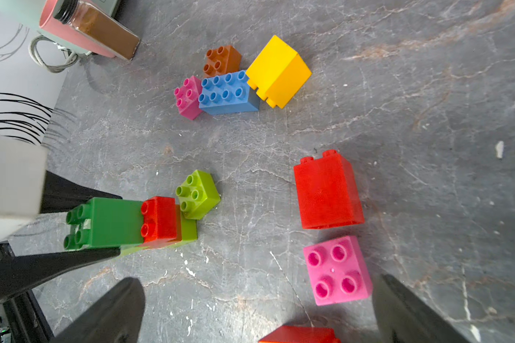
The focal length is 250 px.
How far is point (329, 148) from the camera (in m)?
0.189
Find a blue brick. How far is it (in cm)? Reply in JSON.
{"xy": [229, 92], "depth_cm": 23.1}
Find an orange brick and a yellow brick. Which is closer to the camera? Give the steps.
Orange brick: pixel (222, 60), depth ~ 25.4 cm
Yellow brick: pixel (279, 71), depth ~ 19.3 cm
Comparison: 19.3 < 25.4
Closer: yellow brick
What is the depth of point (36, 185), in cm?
9.6
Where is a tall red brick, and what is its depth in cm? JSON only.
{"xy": [327, 192], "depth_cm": 15.0}
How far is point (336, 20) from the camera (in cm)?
21.3
